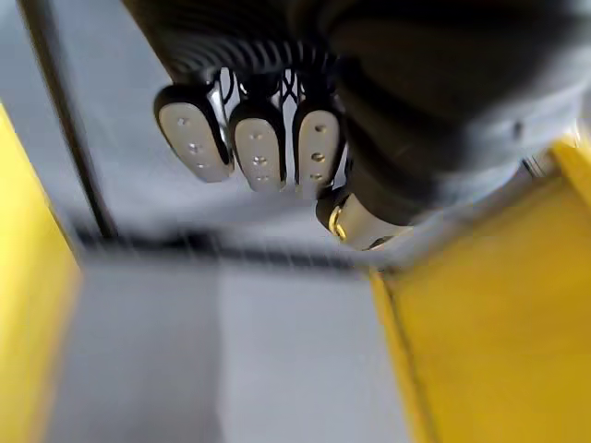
farther from viewpoint the spot at (183, 50) vs the spot at (90, 70): The spot at (90, 70)
range the spot at (176, 101) to the spot at (95, 84): 0.340 metres
more distant: the spot at (179, 143) or the spot at (95, 84): The spot at (95, 84)
the spot at (339, 222) range from camera: 0.107 metres
estimated depth of the spot at (31, 179): 0.355 metres
